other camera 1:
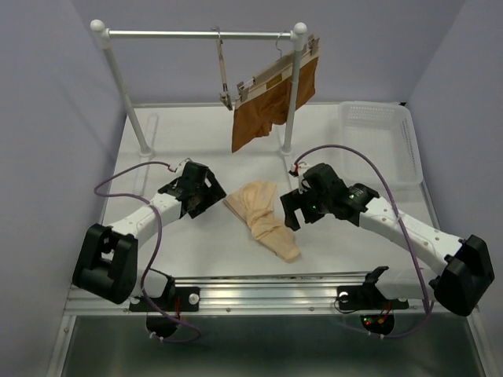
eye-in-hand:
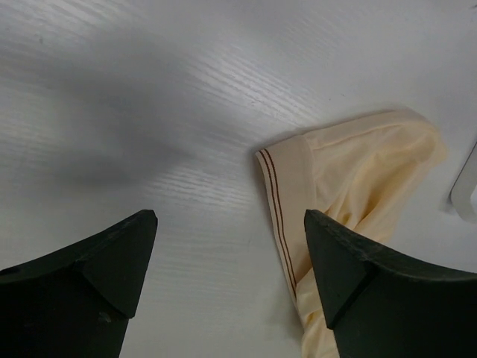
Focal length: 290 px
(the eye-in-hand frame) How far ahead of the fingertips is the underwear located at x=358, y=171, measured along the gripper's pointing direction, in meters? 0.072
